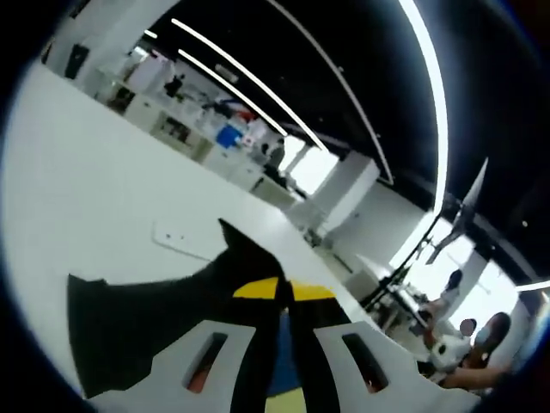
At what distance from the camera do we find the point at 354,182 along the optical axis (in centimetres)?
418.2

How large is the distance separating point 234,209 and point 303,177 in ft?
17.055

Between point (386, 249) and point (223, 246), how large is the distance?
4.625 metres

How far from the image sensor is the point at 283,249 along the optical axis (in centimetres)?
64.7

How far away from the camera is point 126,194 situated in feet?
0.902

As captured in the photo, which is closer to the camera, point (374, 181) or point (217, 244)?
point (217, 244)

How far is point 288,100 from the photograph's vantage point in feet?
14.582

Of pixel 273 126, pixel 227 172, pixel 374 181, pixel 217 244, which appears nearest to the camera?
pixel 217 244

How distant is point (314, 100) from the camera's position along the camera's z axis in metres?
3.730

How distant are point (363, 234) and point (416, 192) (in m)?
1.863

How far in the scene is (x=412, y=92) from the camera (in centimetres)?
168.3

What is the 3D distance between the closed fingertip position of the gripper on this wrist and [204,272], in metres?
0.223

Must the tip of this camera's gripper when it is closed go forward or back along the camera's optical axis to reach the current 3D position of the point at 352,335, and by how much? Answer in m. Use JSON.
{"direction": "back", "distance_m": 0.070}

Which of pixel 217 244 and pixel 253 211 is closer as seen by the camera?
pixel 217 244

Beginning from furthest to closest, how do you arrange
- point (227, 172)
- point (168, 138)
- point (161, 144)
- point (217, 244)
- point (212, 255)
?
point (168, 138) → point (227, 172) → point (161, 144) → point (217, 244) → point (212, 255)

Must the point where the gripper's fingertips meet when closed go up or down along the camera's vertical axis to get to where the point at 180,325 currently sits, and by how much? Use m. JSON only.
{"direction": "down", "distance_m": 0.102}

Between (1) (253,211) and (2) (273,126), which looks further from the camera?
(2) (273,126)

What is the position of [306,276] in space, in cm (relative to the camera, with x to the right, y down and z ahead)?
(8.1, 24.8, 57.3)

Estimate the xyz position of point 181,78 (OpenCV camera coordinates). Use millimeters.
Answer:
(-3279, -4039, 4281)

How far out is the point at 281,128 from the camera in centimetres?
638.4

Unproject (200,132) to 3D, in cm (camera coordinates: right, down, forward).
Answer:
(-94.3, -81.4, 186.0)

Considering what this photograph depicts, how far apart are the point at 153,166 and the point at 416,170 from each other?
14.143 feet

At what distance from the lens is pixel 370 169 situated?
423.7 cm

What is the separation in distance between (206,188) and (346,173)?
4.319 metres

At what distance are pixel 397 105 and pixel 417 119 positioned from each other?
0.385 meters

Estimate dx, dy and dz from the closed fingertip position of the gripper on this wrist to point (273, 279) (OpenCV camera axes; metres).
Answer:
(-0.003, 0.001, -0.009)

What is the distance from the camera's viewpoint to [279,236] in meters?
0.760
